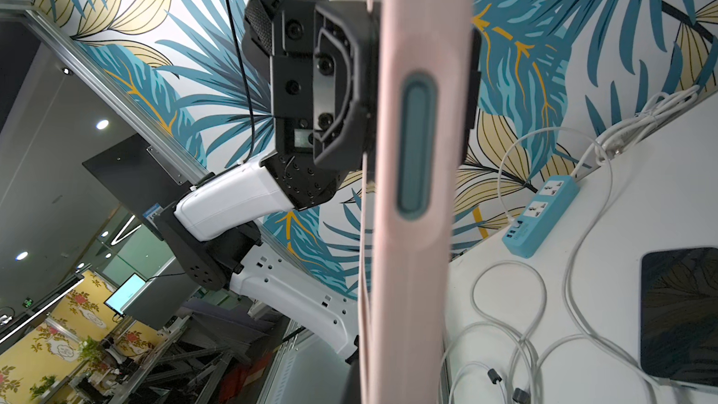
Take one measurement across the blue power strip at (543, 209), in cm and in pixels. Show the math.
Physical size ~ 16.7 cm
Edge pixels: (512, 253), (568, 176)
Size in the image = sqrt((568 - 512)**2 + (253 - 176)**2) = 95 px
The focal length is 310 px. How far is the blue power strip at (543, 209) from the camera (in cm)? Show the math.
Distance = focal length * physical size / size in the image = 310 * 16.7 / 95 = 54.5 cm
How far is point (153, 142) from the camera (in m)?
0.70
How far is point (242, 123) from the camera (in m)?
0.68
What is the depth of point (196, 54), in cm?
62.2
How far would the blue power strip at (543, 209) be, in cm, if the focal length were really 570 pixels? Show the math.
Distance = focal length * physical size / size in the image = 570 * 16.7 / 95 = 100.2 cm
